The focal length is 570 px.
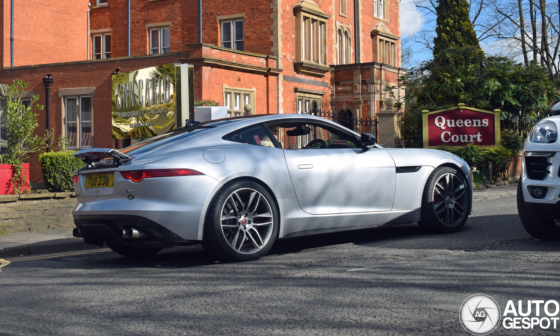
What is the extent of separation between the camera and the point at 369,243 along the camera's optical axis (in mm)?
6310

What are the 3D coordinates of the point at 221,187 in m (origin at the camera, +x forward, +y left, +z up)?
(5.15, 0.53, -0.18)

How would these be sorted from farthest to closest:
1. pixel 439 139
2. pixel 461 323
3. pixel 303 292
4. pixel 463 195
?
pixel 439 139 > pixel 463 195 > pixel 303 292 > pixel 461 323

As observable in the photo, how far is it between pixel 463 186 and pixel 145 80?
15098 mm

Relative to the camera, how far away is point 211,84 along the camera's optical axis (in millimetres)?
20623

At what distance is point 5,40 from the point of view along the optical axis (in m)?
24.3

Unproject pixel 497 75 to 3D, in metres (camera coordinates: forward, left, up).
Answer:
(16.81, -6.37, 2.71)

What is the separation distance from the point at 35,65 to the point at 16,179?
14577mm

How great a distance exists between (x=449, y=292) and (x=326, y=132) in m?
2.77

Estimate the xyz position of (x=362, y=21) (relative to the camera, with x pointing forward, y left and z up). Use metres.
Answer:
(32.58, -4.70, 8.33)

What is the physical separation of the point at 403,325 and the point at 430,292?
2.60 feet

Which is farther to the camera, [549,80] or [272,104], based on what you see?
[272,104]

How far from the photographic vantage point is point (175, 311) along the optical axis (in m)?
3.74

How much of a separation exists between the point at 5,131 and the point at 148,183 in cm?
672

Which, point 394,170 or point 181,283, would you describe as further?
point 394,170

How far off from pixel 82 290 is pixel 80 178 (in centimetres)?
144

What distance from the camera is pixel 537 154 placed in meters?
5.56

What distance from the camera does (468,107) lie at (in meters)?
16.0

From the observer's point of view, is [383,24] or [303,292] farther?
[383,24]

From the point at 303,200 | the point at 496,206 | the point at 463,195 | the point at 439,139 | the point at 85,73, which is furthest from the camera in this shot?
the point at 85,73

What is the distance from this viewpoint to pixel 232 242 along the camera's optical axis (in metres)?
5.22

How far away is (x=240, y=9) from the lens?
1014 inches

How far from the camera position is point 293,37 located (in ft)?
86.1
